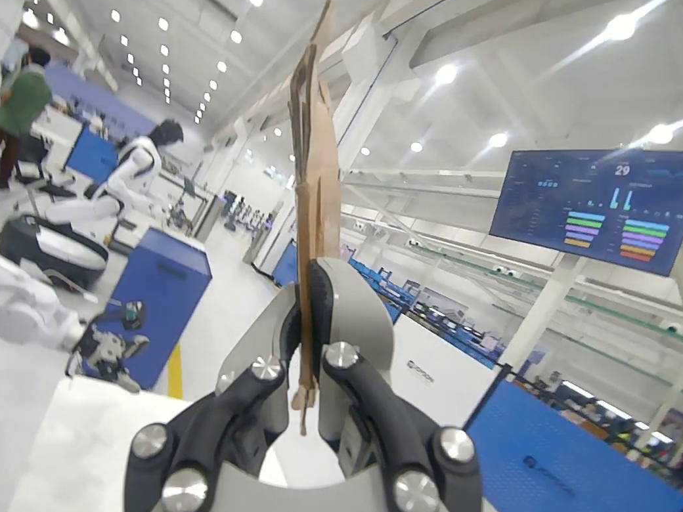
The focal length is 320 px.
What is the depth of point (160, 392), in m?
2.065
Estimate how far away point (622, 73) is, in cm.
298.1
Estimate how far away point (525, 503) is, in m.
2.421
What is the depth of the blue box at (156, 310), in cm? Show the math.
Physical size ≈ 40.1 cm
Edges: (115, 289), (185, 326)
Apparent size = √((185 - 115)² + (326 - 289)²) = 79 px
Depth = focal length × physical size / apparent size = 320 × 40.1 / 79 = 162.4 cm
